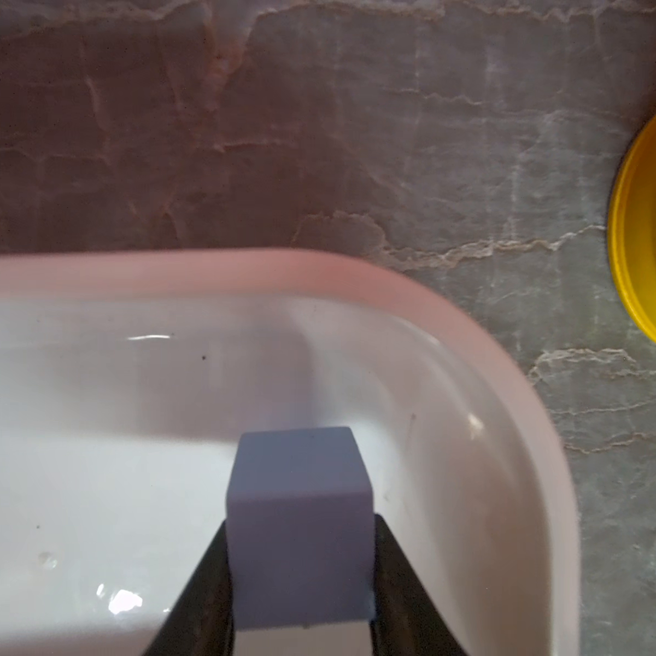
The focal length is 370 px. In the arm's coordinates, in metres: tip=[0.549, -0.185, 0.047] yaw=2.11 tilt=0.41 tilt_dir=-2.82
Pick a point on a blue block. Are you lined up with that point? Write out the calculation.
Blue block: at (302, 529)
Going straight down, the gripper lands at: (303, 533)
Error right in the picture ≈ -0.002 m
Error up in the picture ≈ 0.013 m
Picture right, in the arm's axes = (cos(yaw), sin(yaw)) = (cos(2.11), sin(2.11)) = (-0.513, 0.858)
Picture up, in the arm's axes = (-sin(yaw), cos(yaw)) = (-0.858, -0.513)
Move = error right × picture right + error up × picture up = -0.002 × (-0.513, 0.858) + 0.013 × (-0.858, -0.513) = (-0.010, -0.008) m
New position = tip + move = (0.549, -0.185) + (-0.010, -0.008) = (0.539, -0.193) m
Distance to move = √((-0.010)² + (-0.008)²) = 0.013 m
Lined up (within 0.02 m)? 0.013 < 0.02, so yes
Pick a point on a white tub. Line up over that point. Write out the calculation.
White tub: at (21, 406)
Going straight down, the gripper lands at: (303, 533)
Error right in the picture ≈ -0.082 m
Error up in the picture ≈ 0.027 m
Picture right, in the arm's axes = (cos(yaw), sin(yaw)) = (cos(2.11), sin(2.11)) = (-0.513, 0.858)
Picture up, in the arm's axes = (-sin(yaw), cos(yaw)) = (-0.858, -0.513)
Move = error right × picture right + error up × picture up = -0.082 × (-0.513, 0.858) + 0.027 × (-0.858, -0.513) = (0.019, -0.084) m
New position = tip + move = (0.549, -0.185) + (0.019, -0.084) = (0.568, -0.269) m
Distance to move = √(0.019² + (-0.084)²) = 0.086 m
Already lined up (within 0.02 m)? 0.086 ≥ 0.02, so no
